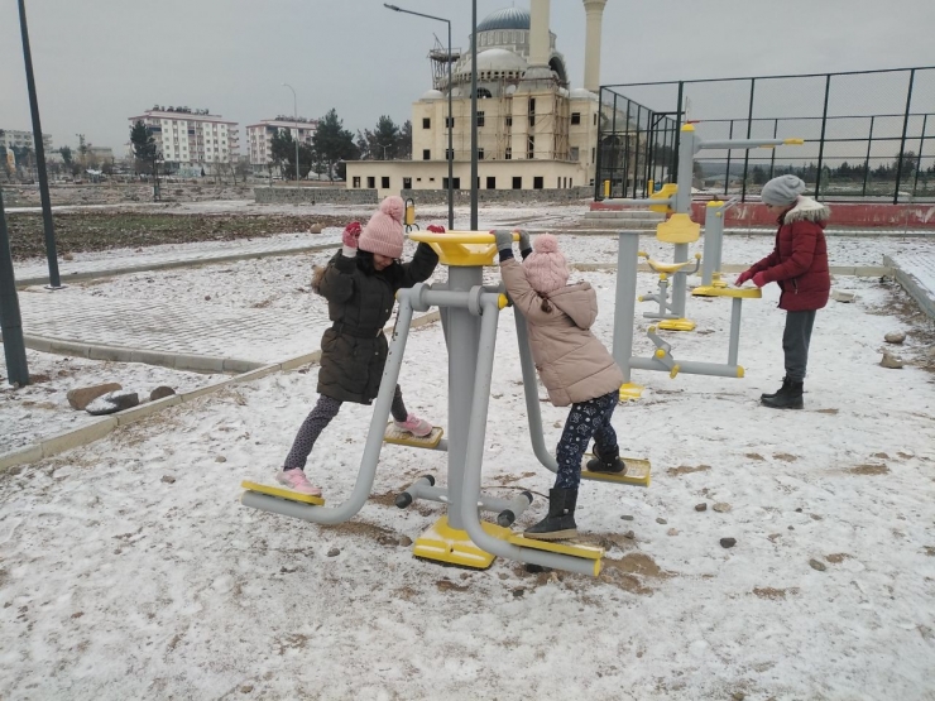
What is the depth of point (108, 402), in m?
4.87
